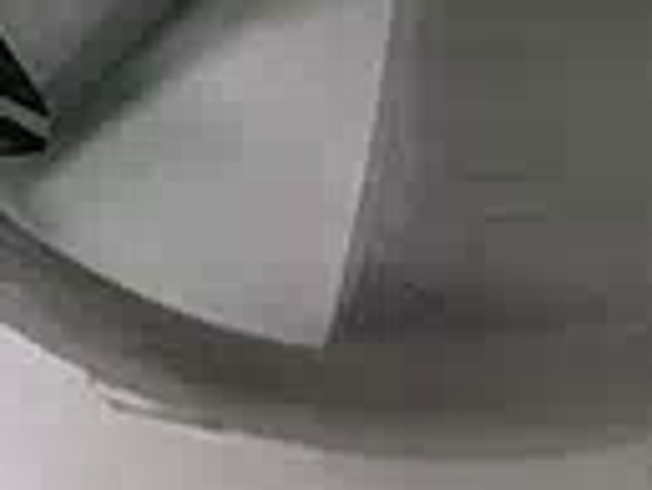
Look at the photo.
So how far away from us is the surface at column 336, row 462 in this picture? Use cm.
21.6 centimetres or so.

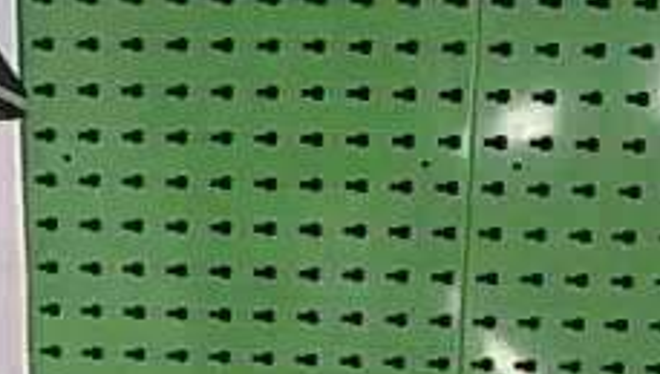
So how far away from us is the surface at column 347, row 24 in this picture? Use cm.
65.6 centimetres or so.

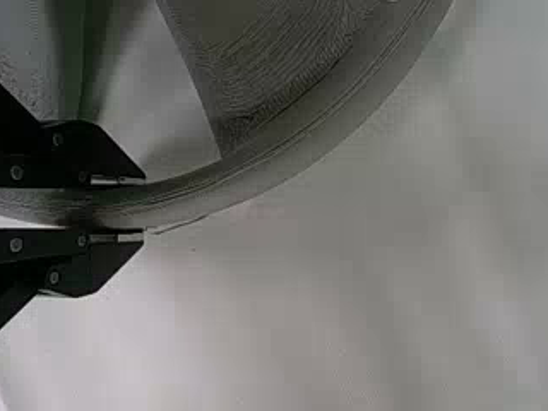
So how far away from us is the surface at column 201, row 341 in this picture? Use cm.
18.0 centimetres or so.

